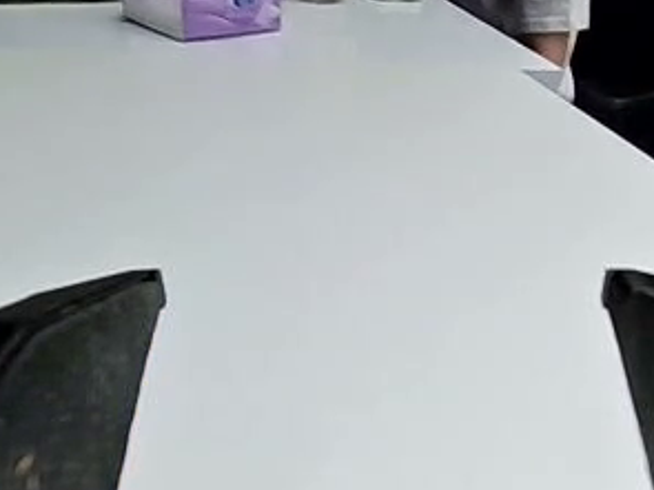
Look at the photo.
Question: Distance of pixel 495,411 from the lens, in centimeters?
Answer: Around 24.3 centimeters.

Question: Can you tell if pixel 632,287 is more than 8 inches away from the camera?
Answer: No

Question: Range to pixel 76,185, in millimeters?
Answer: It's about 379 millimeters away.

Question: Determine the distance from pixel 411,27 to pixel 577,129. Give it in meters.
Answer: Straight line: 0.302 meters.

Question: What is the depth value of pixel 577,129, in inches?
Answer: Roughly 19.6 inches.

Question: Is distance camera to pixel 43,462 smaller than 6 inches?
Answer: Yes

